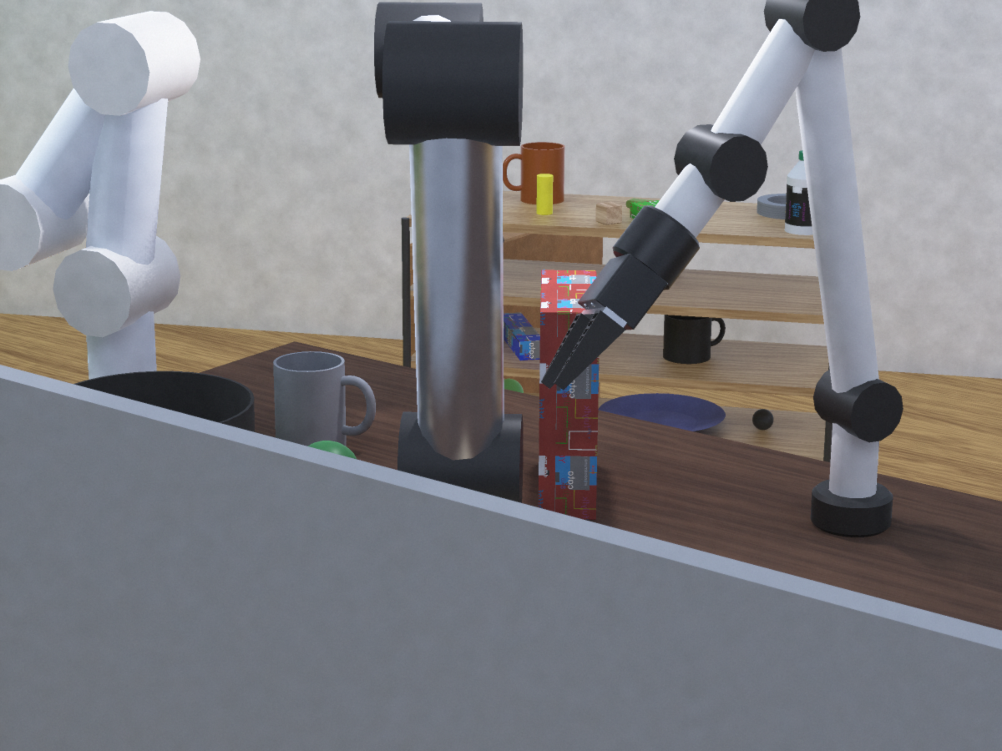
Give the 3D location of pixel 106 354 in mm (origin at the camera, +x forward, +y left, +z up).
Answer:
(2081, 419, 23)

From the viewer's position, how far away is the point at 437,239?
160.4 centimetres

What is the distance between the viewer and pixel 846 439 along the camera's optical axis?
184.3 centimetres

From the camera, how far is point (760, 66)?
5.591ft

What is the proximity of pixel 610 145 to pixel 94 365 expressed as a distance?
296.3cm

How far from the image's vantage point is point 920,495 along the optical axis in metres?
1.965

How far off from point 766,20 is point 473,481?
0.483m

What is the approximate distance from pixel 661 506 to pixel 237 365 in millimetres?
672

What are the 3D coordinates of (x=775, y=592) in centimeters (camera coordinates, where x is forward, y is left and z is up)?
(98.8, -13.8, -11.0)

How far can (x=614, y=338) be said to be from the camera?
1.659m

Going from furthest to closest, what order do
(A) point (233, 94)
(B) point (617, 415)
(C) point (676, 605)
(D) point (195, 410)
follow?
1. (A) point (233, 94)
2. (B) point (617, 415)
3. (D) point (195, 410)
4. (C) point (676, 605)

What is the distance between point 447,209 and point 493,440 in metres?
0.230

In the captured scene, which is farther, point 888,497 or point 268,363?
point 268,363

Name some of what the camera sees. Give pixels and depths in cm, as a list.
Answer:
- mug (316,398): 204.3 cm

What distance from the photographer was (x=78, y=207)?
81.89 inches

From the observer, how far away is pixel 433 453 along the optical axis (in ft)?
5.598

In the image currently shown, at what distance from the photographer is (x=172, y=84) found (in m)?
2.003

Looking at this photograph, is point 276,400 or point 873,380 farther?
point 276,400
